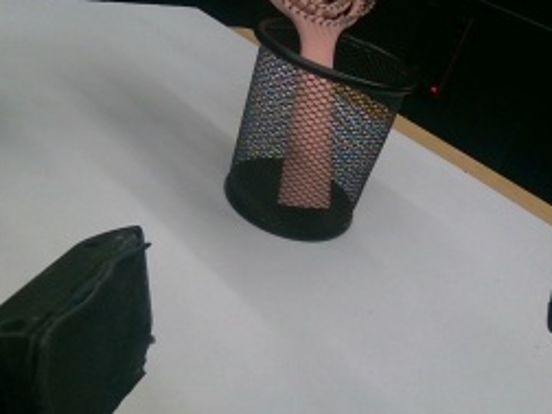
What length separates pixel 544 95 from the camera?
1.455 meters

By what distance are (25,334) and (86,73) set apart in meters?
0.359

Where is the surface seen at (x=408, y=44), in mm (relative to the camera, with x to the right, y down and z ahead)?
(439, -535, 1550)

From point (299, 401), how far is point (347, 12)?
8.38 inches

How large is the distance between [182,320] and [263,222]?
0.273ft

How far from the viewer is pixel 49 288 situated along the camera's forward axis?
0.226ft

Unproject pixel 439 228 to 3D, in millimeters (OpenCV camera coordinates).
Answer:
(115, 15, 327)

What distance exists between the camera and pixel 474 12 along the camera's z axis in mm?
1061

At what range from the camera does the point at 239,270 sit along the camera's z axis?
24.0 centimetres

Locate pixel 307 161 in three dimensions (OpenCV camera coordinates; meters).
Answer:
(0.017, -0.024, 0.247)

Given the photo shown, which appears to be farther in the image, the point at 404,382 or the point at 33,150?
the point at 33,150

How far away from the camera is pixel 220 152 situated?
0.334 m

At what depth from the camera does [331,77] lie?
0.715ft

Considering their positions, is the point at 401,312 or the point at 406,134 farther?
the point at 406,134

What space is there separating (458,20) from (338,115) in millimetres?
1800

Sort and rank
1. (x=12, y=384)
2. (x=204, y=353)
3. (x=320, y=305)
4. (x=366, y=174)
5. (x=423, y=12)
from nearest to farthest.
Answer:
(x=12, y=384)
(x=204, y=353)
(x=320, y=305)
(x=366, y=174)
(x=423, y=12)

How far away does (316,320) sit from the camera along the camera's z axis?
0.738ft

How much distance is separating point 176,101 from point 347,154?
182mm

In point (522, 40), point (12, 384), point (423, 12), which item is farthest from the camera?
point (423, 12)

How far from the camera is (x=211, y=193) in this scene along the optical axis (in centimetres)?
28.9

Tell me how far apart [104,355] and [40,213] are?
18.7 cm

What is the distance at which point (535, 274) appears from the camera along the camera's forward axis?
0.309 meters

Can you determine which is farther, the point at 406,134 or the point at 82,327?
the point at 406,134
